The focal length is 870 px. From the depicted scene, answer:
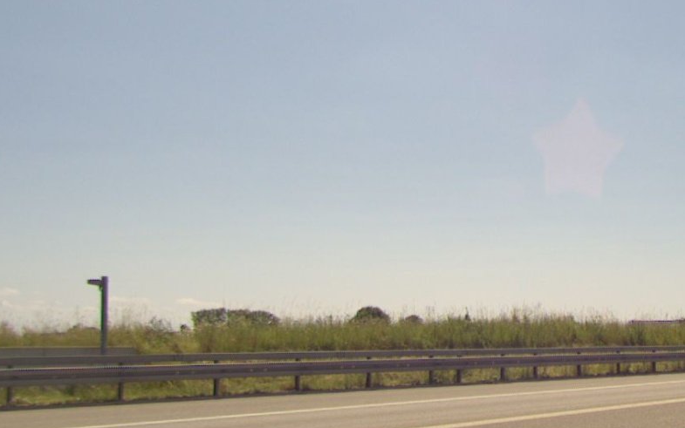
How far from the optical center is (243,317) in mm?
23330

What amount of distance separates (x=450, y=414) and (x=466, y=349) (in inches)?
411

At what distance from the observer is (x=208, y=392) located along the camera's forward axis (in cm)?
1921

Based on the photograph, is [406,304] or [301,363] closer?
[301,363]

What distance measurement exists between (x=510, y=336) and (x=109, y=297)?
12.5 meters

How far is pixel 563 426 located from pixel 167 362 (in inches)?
467

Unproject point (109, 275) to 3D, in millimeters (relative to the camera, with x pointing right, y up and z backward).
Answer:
(-5051, -1379, -20596)

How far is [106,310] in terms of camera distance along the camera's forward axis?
920 inches

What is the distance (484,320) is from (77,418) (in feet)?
54.5

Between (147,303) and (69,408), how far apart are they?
5814mm

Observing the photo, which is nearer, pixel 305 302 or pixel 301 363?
pixel 301 363

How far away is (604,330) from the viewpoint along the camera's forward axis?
30855 mm

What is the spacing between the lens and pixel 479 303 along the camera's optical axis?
2860 centimetres

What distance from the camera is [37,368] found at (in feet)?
56.1

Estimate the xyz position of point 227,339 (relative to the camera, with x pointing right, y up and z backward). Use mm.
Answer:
(-2848, -3110, -22826)

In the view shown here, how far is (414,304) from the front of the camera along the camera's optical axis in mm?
26809

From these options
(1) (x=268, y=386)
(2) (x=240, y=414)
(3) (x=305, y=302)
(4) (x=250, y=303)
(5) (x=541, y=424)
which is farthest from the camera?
(3) (x=305, y=302)

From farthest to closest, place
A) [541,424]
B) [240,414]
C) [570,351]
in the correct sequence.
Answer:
1. [570,351]
2. [240,414]
3. [541,424]

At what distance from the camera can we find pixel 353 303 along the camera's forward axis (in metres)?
25.8

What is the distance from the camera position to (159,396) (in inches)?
721

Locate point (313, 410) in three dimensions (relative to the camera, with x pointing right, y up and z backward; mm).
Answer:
(-460, -3124, -14464)

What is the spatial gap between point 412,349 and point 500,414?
941 centimetres

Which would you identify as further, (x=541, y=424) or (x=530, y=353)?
(x=530, y=353)
